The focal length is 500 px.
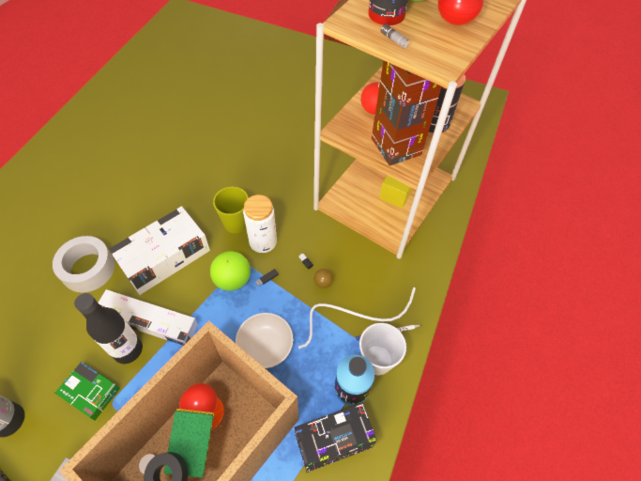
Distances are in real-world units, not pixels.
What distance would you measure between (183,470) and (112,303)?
1.307ft

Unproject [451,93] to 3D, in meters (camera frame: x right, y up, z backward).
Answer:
(0.189, 0.211, -0.709)

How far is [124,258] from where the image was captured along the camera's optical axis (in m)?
1.031

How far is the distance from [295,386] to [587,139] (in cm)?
222.1

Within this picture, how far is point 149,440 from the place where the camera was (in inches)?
35.88

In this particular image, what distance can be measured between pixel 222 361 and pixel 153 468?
0.824ft

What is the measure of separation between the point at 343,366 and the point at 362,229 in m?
0.372

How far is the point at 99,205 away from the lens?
1183mm

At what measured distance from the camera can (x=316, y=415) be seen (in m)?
0.943

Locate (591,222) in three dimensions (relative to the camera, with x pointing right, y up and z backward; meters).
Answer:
(1.220, 0.083, -2.238)

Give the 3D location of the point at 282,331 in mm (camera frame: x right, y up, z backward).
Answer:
(-79, -184, -1017)

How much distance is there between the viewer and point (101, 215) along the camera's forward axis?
1168 mm

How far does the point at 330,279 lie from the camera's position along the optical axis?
41.56 inches

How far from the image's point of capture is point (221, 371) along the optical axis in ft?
3.211

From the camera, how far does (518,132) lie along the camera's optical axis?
2514 millimetres

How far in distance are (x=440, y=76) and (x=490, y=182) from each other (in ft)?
5.747

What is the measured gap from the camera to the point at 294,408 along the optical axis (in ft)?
2.719

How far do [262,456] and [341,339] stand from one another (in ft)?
0.910
